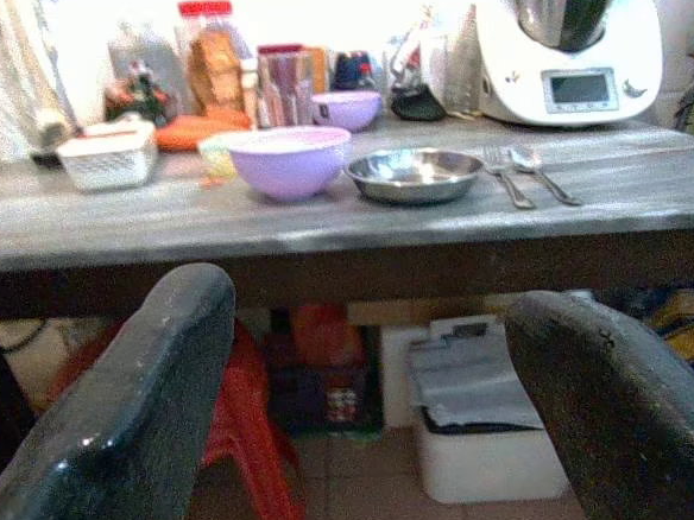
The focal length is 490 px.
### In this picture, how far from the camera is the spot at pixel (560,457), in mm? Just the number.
87

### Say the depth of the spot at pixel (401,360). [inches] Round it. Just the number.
42

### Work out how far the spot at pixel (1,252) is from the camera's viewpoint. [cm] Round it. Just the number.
46

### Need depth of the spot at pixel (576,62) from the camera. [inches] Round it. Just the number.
32

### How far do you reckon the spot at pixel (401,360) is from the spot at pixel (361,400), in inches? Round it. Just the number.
6

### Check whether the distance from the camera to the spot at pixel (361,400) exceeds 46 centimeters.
yes

